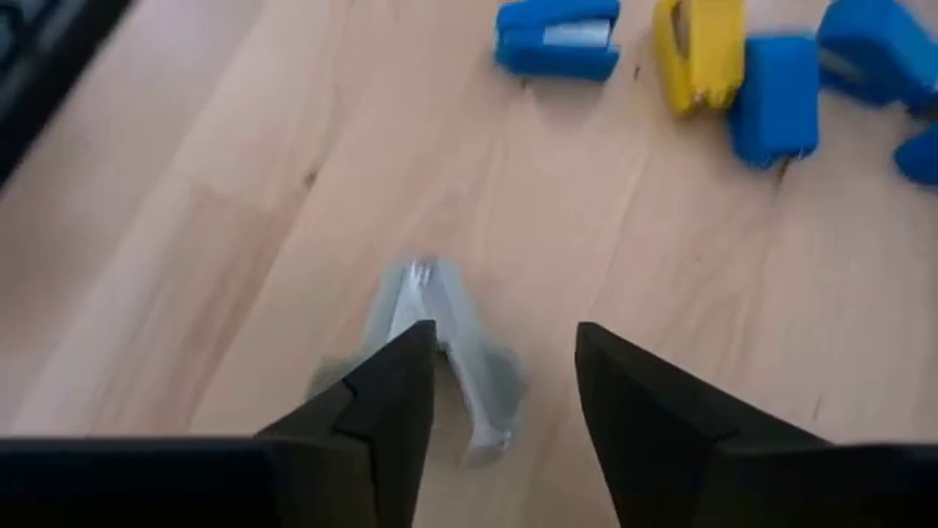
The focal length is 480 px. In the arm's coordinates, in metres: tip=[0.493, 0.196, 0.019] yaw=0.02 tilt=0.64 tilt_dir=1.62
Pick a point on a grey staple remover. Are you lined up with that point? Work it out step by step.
Grey staple remover: pixel (466, 343)
Spot straight below the gripper: (508, 356)
Error right in the image ~ -0.011 m
Error up in the image ~ 0.002 m
Image right, in the arm's axes = (cos(yaw), sin(yaw)) = (cos(0.02), sin(0.02)) = (1.000, 0.020)
Image up, in the arm's axes = (-sin(yaw), cos(yaw)) = (-0.020, 1.000)
Move = error right * image right + error up * image up = -0.011 * (1.000, 0.020) + 0.002 * (-0.020, 1.000) = (-0.011, 0.002) m
Target = tip + move = (0.493, 0.196) + (-0.011, 0.002) = (0.482, 0.198) m
Length of the move = sqrt((-0.011)**2 + 0.002**2) = 0.011 m
Lined up (within 0.02 m)? 0.011 < 0.02, so yes
